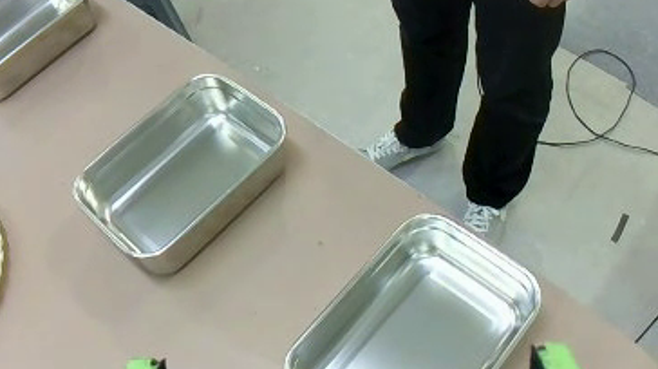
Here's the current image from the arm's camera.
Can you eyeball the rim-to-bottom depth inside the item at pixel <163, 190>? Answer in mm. 50
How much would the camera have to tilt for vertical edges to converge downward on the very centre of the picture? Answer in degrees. 33
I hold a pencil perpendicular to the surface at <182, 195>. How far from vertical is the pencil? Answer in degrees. 1
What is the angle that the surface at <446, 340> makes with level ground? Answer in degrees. 0
